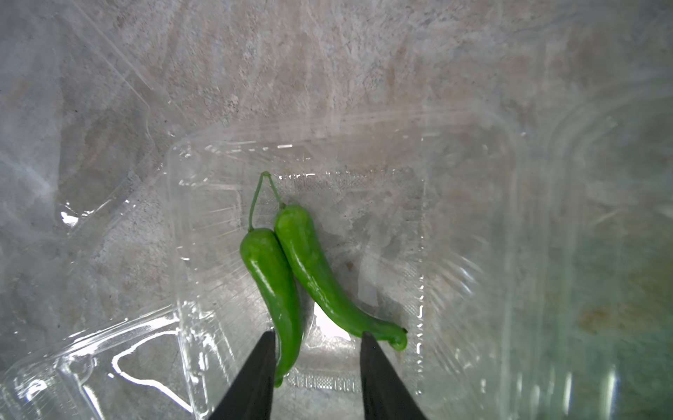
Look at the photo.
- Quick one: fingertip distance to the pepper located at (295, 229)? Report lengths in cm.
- ~5.5 cm
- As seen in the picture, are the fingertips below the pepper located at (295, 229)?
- yes
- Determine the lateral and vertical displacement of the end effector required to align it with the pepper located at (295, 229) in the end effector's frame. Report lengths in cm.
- 1.6 cm left, then 2.2 cm up
